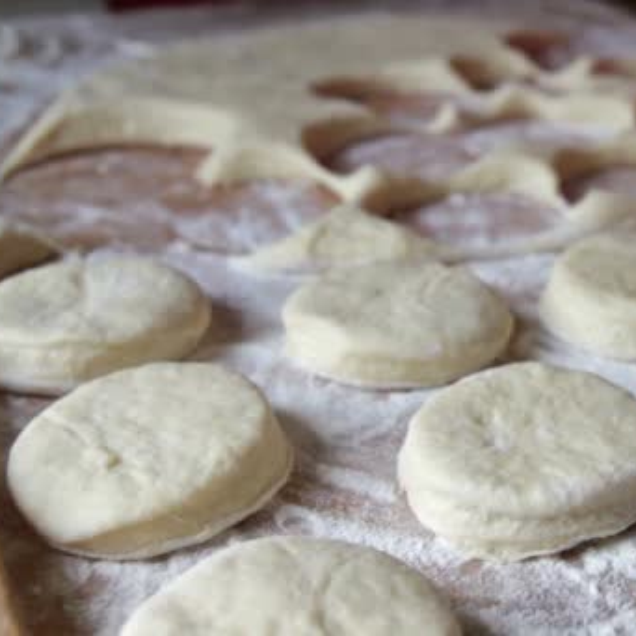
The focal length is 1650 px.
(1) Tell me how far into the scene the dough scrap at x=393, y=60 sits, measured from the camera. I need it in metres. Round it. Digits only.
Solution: 0.76
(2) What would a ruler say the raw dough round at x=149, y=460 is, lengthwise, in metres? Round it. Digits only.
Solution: 0.08
